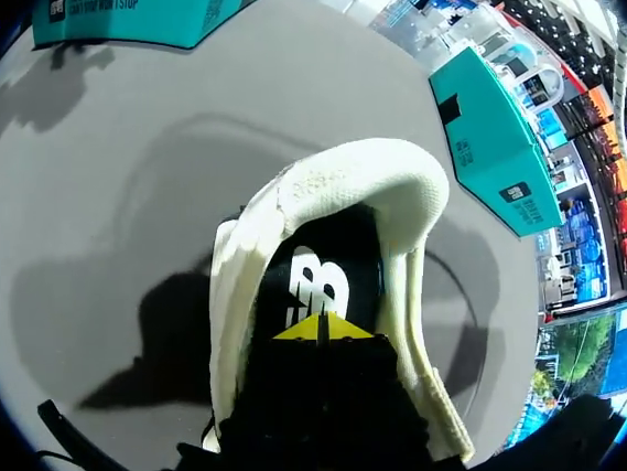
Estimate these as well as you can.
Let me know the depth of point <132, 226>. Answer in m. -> Roughly 0.120 m.
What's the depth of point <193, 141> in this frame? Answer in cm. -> Roughly 15.1 cm.
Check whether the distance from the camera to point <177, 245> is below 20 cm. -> Yes.
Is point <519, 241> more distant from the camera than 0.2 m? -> Yes.
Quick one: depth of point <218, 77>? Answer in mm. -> Roughly 172 mm.
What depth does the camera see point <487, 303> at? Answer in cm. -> Roughly 27.7 cm.
